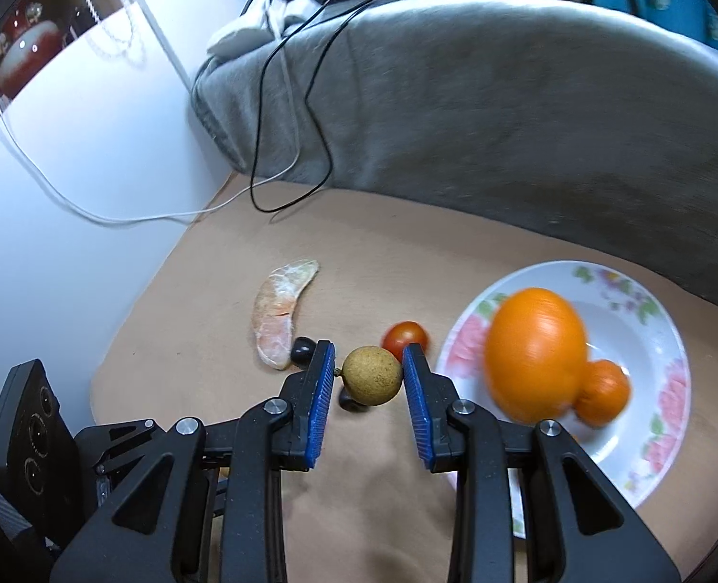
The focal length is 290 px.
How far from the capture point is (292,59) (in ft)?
0.644

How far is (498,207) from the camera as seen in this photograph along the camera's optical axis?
22.6cm

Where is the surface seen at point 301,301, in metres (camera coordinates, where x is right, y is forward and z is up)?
(-0.052, 0.263, -0.009)

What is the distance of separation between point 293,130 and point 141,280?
1.058 feet

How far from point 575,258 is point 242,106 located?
1.267 feet

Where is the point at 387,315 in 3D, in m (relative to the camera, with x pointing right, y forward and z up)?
(0.022, 0.227, -0.019)

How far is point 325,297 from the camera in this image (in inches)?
10.09

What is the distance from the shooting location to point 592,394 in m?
0.117

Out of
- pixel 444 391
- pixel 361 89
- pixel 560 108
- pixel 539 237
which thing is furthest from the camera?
pixel 539 237

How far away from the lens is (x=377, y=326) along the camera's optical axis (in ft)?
0.737

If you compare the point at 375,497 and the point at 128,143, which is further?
the point at 128,143

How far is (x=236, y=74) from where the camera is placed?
0.792 feet

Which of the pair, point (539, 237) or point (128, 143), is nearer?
point (539, 237)

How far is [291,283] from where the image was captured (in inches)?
10.15

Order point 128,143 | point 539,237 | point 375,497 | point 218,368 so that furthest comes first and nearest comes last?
point 128,143 > point 218,368 > point 539,237 > point 375,497

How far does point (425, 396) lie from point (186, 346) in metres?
0.285

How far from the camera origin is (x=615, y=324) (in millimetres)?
143

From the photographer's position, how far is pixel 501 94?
0.139 m

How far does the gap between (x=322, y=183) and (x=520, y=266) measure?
0.778 feet

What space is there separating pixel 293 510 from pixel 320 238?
24.9 centimetres

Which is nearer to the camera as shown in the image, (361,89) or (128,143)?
(361,89)

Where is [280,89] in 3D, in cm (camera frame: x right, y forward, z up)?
(-8.0, 23.6, 20.0)

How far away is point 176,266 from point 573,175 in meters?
0.470
